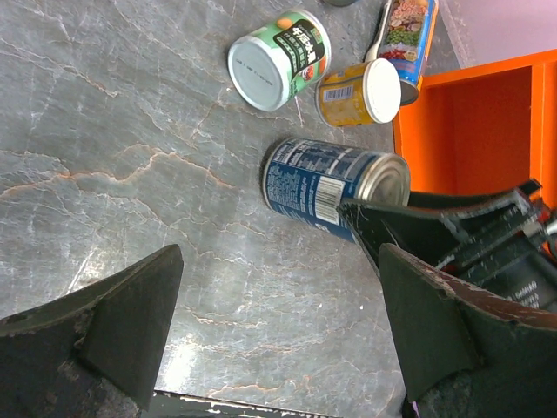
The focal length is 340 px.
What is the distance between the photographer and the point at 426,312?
97mm

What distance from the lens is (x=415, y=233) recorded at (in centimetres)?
22.7

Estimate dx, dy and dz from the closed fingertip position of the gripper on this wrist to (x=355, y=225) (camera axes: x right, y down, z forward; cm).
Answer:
(5.7, -0.6, 10.8)

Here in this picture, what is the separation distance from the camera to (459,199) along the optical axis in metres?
0.287

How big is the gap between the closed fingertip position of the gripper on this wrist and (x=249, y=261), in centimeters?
19.4

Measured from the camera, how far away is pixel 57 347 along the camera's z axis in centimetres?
6.9

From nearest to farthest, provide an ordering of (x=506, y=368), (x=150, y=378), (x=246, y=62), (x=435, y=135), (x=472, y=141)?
(x=506, y=368)
(x=150, y=378)
(x=246, y=62)
(x=435, y=135)
(x=472, y=141)

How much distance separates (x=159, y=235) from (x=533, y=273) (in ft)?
0.861

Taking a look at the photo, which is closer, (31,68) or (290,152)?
(31,68)

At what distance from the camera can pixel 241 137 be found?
32.2cm

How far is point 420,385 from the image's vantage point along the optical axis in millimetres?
102

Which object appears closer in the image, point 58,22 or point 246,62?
point 58,22

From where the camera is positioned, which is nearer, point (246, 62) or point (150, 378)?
point (150, 378)

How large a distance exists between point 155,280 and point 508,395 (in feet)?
0.343

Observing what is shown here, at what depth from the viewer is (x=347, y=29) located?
16.83 inches

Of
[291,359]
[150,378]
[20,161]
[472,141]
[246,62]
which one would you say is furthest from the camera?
[472,141]

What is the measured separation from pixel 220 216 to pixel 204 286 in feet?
0.209

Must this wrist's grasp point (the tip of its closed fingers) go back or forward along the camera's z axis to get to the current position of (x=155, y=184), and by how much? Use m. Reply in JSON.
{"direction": "forward", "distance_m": 0.117}

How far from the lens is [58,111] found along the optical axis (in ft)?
0.714

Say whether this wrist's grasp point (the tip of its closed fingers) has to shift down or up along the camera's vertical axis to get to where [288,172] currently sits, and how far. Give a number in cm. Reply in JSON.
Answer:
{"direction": "up", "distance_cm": 5.2}

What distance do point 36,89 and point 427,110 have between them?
55.3 cm

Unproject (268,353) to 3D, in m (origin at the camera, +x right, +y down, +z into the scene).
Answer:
(-0.016, 0.156, 0.364)

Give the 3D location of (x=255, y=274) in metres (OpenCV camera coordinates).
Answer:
(-0.029, 0.067, 0.344)

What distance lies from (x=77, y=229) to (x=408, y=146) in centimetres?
47.1

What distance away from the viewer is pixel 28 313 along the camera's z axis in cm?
8.1

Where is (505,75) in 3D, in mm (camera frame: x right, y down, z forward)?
(275, -166, 418)

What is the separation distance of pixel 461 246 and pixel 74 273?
0.250 m
